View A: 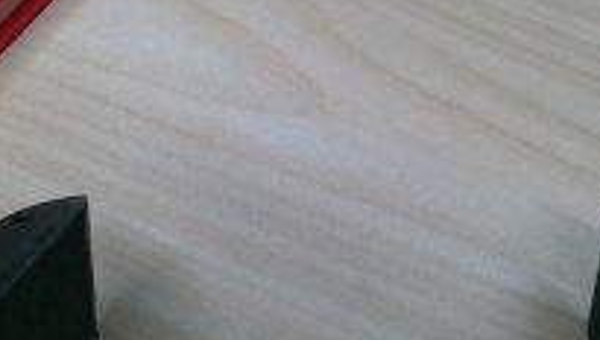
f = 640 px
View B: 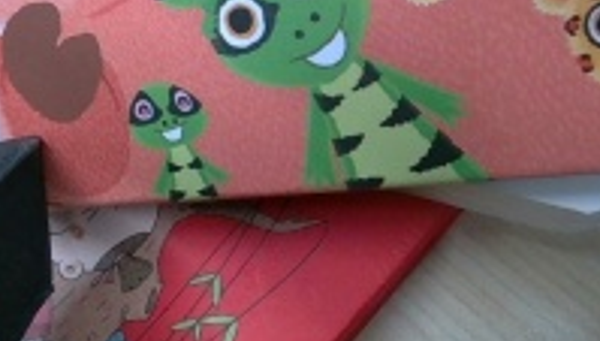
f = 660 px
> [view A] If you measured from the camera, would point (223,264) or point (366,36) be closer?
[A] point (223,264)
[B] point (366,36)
A
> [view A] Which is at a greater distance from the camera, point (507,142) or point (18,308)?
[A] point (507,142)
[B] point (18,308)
A
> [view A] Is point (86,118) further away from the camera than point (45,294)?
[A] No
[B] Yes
B
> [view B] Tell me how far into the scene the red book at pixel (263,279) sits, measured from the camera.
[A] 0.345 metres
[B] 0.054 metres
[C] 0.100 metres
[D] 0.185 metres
C
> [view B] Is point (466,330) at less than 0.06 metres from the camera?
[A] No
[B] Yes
A
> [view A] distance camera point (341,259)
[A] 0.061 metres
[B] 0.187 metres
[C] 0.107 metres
C
